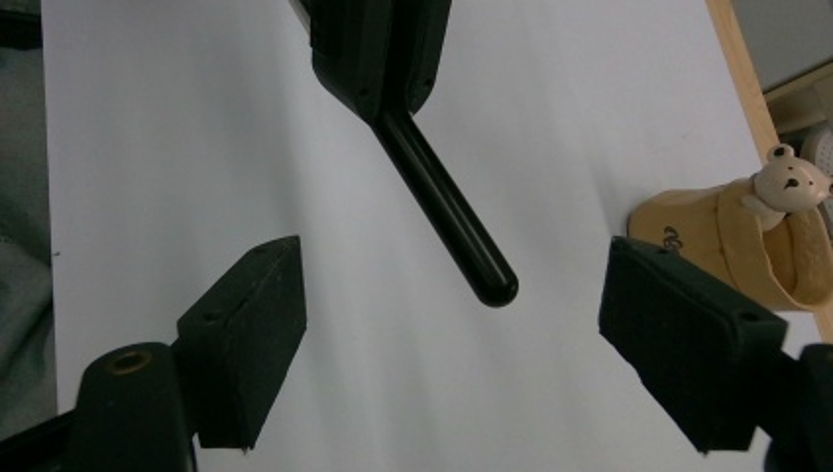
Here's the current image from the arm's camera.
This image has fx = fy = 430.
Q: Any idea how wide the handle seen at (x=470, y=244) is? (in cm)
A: 1.1
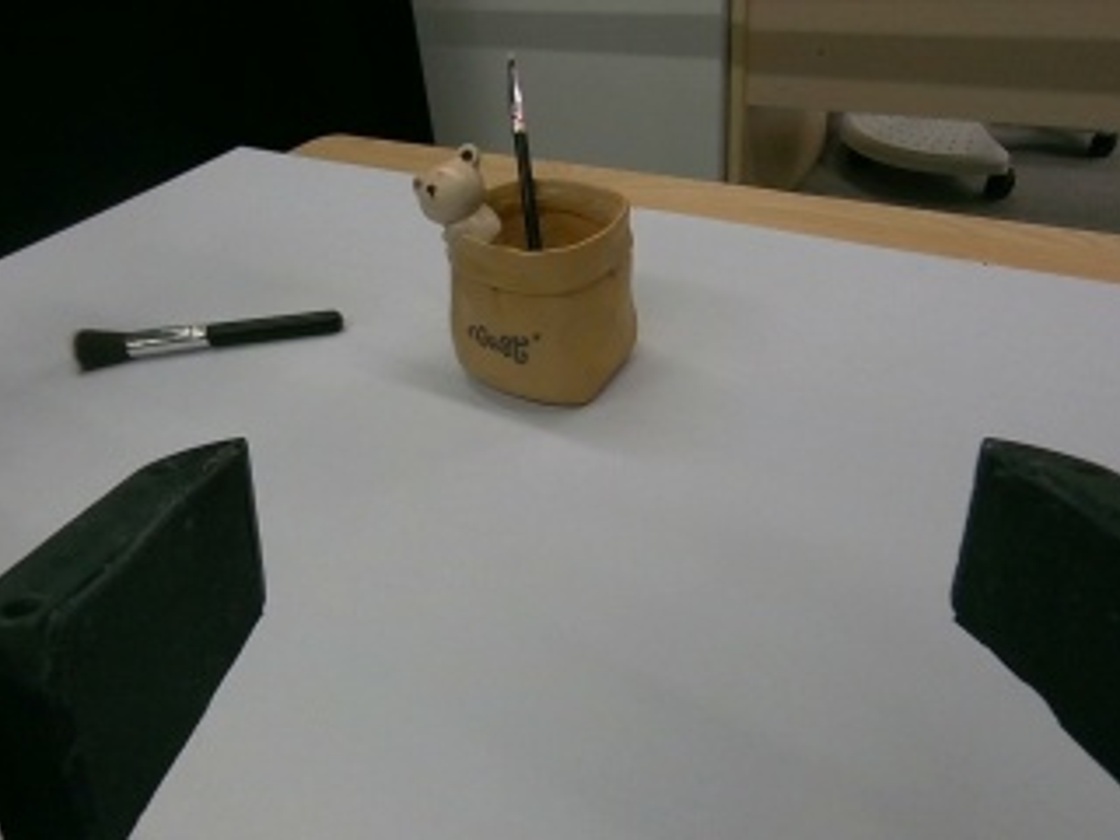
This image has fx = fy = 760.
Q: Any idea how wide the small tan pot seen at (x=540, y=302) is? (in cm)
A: 7.4
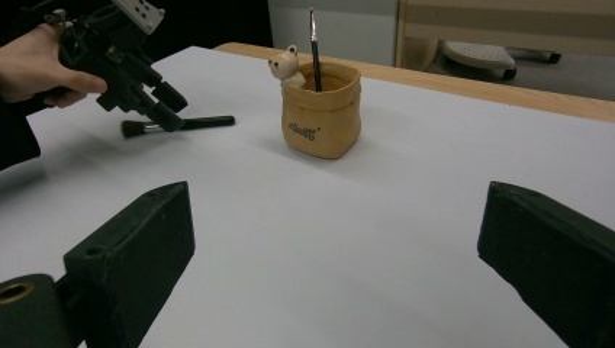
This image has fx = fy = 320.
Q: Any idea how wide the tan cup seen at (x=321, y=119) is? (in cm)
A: 7.5
